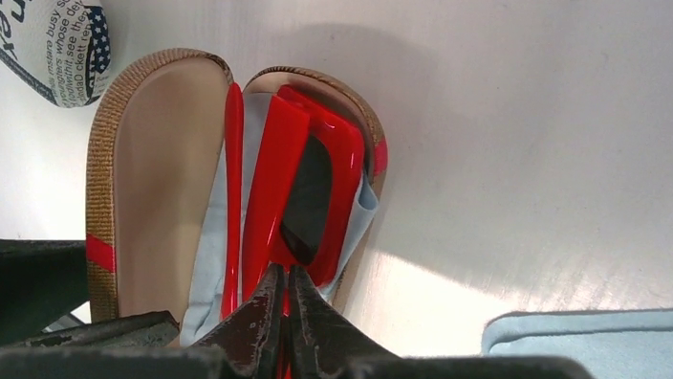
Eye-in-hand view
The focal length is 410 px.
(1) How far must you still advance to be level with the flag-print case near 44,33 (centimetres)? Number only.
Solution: 8.2
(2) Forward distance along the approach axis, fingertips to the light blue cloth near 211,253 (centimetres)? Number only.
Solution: 1.4
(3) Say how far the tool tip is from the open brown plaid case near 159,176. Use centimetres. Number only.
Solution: 5.5
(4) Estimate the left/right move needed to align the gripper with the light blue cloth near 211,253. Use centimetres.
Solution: left: 3.0
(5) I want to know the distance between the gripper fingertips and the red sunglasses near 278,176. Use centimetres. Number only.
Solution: 4.1
